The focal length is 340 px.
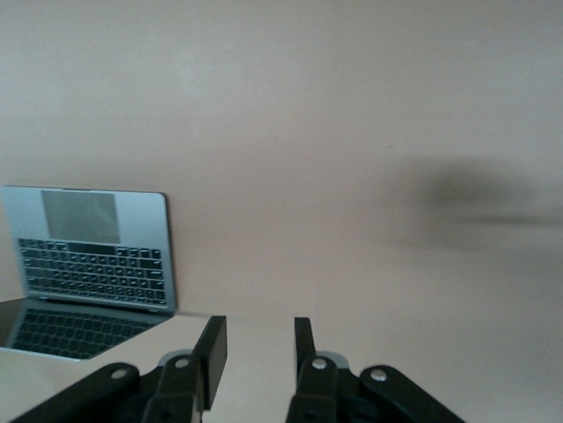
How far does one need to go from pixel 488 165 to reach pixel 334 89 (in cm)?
22.2

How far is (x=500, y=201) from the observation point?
44.6 centimetres

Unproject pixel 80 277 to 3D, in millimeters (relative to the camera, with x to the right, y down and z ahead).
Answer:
(-354, 112, 588)

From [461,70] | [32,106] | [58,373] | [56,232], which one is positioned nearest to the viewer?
[461,70]

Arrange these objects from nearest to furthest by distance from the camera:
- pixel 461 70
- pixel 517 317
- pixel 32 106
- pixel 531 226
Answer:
1. pixel 461 70
2. pixel 531 226
3. pixel 517 317
4. pixel 32 106

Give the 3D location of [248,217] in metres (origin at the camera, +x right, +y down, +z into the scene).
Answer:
(-0.053, 0.006, 0.512)

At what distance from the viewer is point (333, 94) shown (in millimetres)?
446

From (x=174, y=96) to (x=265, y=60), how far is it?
0.14 m

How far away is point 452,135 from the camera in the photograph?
0.43 meters

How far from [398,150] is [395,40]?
13.5 cm

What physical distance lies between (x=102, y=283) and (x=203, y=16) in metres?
0.45

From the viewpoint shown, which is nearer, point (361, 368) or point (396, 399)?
point (396, 399)

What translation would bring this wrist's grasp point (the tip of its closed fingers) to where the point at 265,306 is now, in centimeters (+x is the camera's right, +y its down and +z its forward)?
(-1.9, 9.0, 38.4)

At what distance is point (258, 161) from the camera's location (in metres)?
0.49

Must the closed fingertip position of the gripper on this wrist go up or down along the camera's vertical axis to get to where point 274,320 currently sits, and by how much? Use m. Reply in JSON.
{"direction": "down", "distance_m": 0.114}

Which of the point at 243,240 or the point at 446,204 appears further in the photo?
the point at 243,240

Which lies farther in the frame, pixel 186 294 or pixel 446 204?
pixel 186 294

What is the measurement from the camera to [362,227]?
48.7 cm

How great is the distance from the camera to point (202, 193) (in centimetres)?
51.5

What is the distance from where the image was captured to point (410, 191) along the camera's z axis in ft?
1.52

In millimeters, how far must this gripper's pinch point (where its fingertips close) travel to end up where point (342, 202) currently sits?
340

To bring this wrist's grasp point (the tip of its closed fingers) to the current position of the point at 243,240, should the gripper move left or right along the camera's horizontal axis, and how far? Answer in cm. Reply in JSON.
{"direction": "left", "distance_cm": 5.1}

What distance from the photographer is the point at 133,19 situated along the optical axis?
1.528ft

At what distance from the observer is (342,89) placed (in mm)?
443

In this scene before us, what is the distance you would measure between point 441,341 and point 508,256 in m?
0.16

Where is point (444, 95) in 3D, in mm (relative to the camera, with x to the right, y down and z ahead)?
(202, -147, 424)

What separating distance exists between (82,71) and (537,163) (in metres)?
0.64
